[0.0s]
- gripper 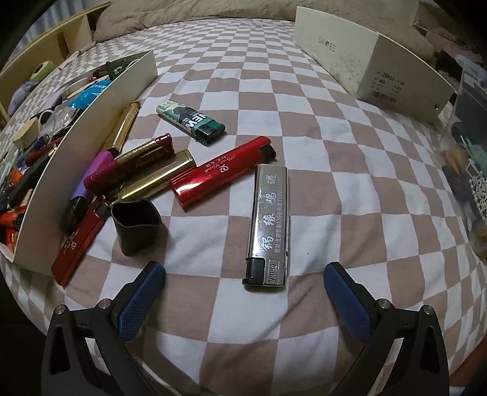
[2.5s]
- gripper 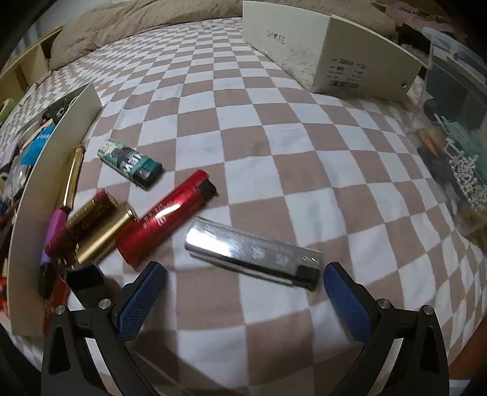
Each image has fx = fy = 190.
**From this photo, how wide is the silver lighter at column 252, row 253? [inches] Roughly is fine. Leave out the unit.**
1

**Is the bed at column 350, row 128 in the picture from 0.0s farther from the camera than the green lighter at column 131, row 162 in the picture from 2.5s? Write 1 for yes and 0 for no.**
1

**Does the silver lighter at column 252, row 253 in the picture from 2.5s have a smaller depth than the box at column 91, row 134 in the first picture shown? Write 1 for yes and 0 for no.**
1

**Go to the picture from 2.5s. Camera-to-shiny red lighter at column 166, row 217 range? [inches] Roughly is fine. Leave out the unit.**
4

